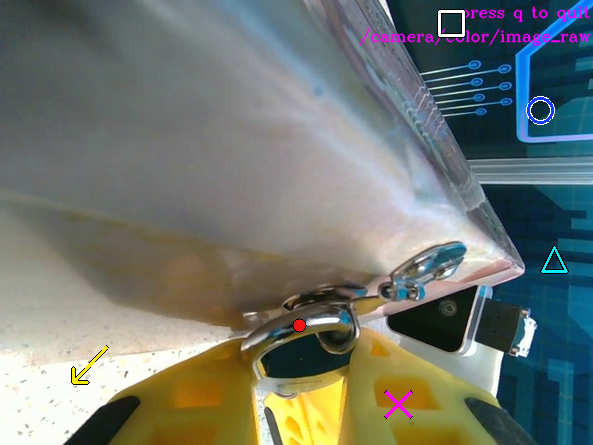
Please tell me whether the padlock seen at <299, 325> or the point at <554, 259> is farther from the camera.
point at <554, 259>
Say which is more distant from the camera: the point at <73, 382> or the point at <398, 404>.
point at <73, 382>
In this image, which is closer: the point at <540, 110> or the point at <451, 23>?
point at <451, 23>
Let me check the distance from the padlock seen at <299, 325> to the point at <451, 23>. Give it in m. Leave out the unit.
0.553
